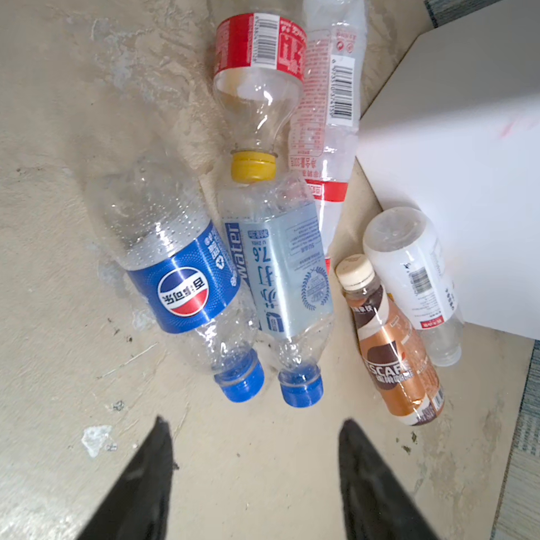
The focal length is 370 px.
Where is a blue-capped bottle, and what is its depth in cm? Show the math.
Position in the image: (147, 210)
Endpoints: (147, 301), (227, 253)
Size in pixels = √((227 - 147)² + (301 - 253)²) = 93 px
True size ≈ 4.9 cm
Distance from the camera = focal length × true size / size in pixels = 370 × 4.9 / 93 = 19.5 cm
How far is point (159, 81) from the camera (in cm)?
24.5
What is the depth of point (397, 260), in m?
0.324
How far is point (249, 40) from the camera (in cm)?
22.8
